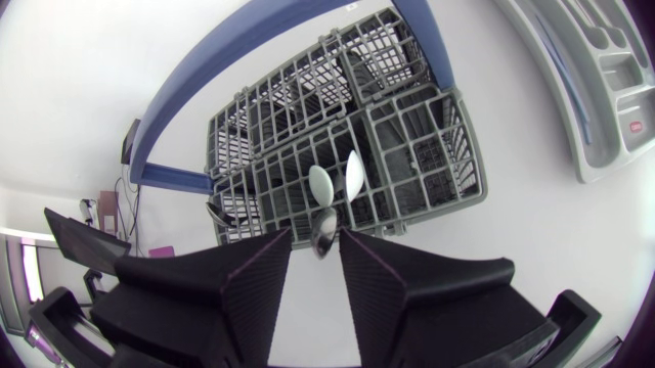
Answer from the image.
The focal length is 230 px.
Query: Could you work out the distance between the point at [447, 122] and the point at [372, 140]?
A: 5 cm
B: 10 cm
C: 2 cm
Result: A: 5 cm
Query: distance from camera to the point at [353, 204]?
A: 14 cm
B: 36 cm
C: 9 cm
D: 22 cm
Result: A: 14 cm
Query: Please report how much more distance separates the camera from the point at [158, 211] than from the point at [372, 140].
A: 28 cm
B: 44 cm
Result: B: 44 cm
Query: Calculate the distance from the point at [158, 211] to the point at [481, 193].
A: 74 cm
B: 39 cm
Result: A: 74 cm
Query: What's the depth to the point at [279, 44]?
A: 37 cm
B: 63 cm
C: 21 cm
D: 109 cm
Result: A: 37 cm
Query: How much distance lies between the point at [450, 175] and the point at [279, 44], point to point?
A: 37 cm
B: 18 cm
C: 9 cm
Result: A: 37 cm
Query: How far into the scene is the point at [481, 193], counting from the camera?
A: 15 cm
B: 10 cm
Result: B: 10 cm
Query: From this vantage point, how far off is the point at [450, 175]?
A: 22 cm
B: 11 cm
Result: B: 11 cm
